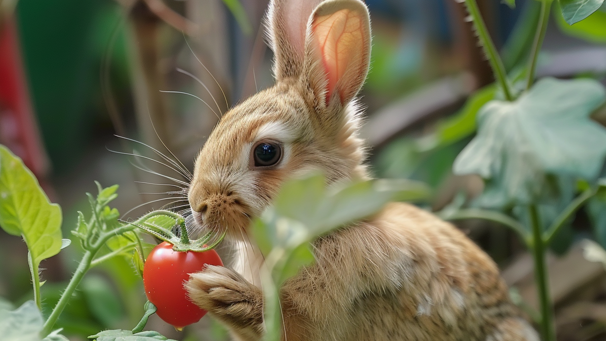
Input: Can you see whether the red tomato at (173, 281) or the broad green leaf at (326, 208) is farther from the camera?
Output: The red tomato.
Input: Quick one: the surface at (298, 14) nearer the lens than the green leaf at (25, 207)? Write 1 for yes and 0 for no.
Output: 0
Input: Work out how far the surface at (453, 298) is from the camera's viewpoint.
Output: About 39.3cm.
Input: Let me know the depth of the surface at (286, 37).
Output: About 42.0cm.
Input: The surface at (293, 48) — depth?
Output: About 41.9cm.
